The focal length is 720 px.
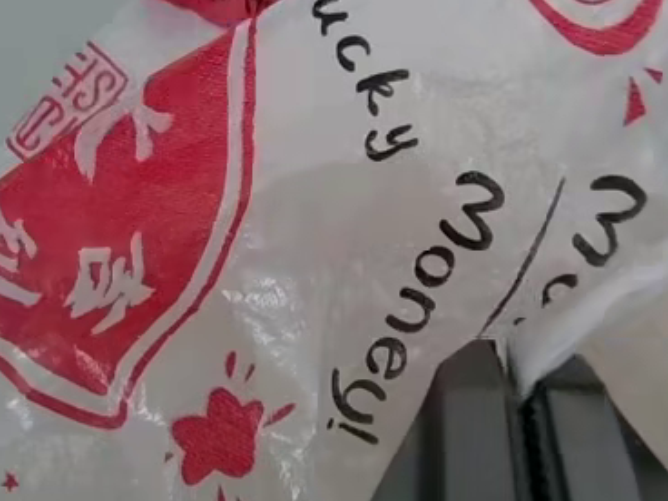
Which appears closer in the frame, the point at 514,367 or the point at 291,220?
the point at 514,367

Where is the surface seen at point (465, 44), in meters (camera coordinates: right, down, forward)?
(0.022, -0.034, 0.118)

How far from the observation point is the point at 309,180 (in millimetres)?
132

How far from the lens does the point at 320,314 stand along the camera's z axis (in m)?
0.128

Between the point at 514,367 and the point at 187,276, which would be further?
the point at 187,276

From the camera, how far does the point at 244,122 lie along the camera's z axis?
0.137m

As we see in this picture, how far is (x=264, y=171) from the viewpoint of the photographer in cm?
13.6

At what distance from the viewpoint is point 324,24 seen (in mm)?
134

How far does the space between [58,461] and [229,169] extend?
0.071 m

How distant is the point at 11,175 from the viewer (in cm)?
17.3

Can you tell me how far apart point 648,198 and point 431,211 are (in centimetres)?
3.6

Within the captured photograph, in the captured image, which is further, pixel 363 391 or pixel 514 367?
pixel 363 391

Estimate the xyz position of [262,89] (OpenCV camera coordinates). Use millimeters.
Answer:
(-13, -29, 137)

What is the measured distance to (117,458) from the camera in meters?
0.145

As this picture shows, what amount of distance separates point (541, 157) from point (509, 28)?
21 mm

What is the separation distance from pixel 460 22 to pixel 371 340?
54 mm

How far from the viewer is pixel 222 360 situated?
0.136m

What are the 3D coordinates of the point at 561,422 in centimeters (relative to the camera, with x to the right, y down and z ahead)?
(2.3, 1.8, 7.1)

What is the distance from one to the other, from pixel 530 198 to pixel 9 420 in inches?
4.79

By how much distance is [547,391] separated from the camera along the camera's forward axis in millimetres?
75

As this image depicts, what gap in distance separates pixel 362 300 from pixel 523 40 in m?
0.050
